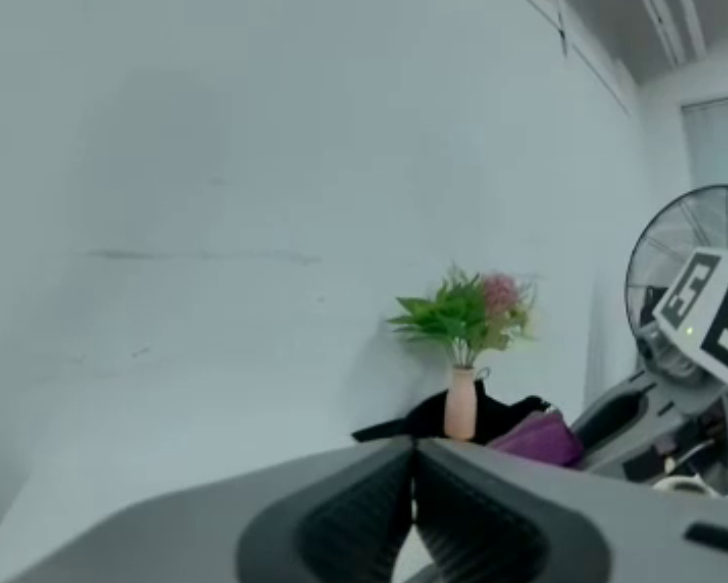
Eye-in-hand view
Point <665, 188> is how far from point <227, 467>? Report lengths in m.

2.627 m

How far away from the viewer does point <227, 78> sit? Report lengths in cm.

41.7 cm

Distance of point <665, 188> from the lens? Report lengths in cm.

141.7 cm

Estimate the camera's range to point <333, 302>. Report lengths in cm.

51.7 cm

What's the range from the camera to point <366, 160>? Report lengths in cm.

53.3 cm

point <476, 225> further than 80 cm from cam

No

